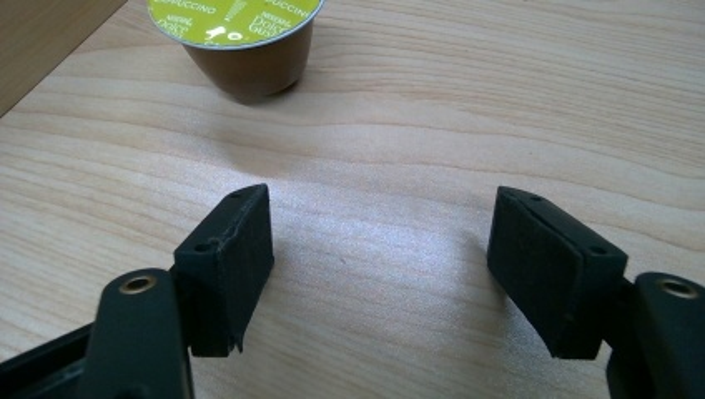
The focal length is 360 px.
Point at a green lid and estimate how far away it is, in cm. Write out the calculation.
Pixel: (208, 24)
Opposite edges: (155, 24), (305, 24)
Span in pixels = 305 − 155 = 150 px
Real span ≈ 4.2 cm
Distance from the camera = focal length × real span ÷ span in pixels = 360 × 4.2 ÷ 150 = 10.1 cm
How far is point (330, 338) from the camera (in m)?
0.095
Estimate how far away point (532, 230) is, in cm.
7.5
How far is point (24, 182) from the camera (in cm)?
11.7
